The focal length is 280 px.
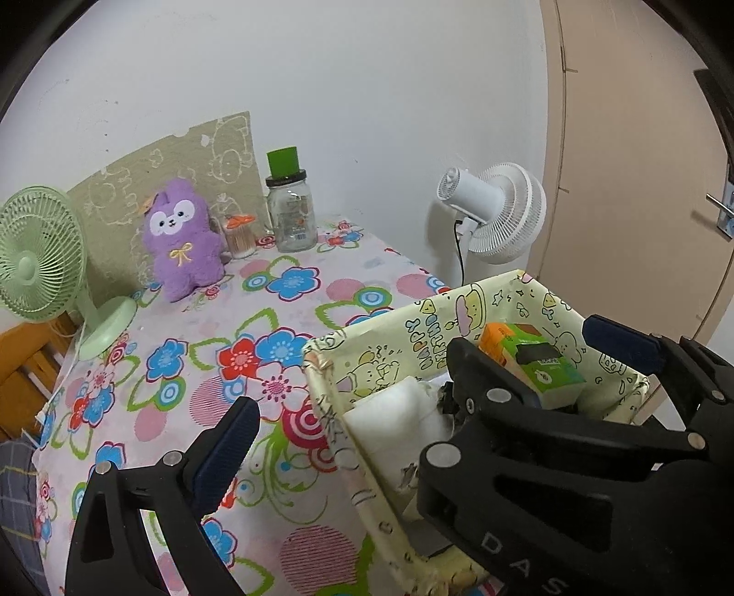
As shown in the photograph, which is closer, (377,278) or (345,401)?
(345,401)

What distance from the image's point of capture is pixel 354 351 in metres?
0.18

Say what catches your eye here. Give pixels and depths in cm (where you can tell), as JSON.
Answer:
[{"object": "green desk fan", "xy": [37, 261]}, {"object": "door", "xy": [642, 183]}, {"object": "small swab jar", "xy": [240, 236], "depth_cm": 47.0}, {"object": "green lid", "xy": [284, 162], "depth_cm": 39.3}, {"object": "white fan", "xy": [500, 211], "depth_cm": 61.1}, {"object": "purple plush", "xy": [184, 238], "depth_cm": 38.1}]

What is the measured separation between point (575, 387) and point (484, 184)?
599mm

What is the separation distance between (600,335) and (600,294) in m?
1.06

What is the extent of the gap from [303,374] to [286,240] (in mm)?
282

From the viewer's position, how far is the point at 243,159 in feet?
1.50

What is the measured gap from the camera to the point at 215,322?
1.157 feet

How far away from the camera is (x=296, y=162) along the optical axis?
404mm

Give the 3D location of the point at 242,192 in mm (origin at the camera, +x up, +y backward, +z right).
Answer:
(265, -498, -262)

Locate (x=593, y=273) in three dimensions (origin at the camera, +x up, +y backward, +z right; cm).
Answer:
(18.2, -83.7, 87.1)

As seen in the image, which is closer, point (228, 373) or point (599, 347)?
point (599, 347)

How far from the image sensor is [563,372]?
0.486ft

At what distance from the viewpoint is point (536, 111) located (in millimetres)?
705

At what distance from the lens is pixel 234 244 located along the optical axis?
473mm

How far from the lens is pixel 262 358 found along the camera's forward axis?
0.972 feet

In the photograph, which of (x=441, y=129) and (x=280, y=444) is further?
(x=441, y=129)

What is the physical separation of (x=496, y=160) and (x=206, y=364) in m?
0.98
